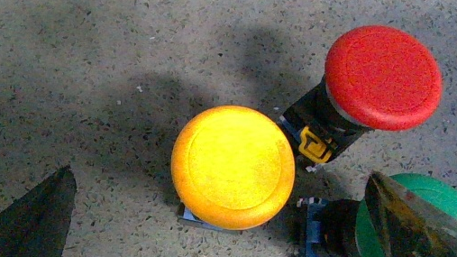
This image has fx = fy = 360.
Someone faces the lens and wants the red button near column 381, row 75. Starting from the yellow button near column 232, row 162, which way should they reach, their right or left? left
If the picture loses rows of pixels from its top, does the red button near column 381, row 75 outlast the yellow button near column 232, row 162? no
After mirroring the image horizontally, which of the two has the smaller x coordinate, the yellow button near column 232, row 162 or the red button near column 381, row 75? the red button
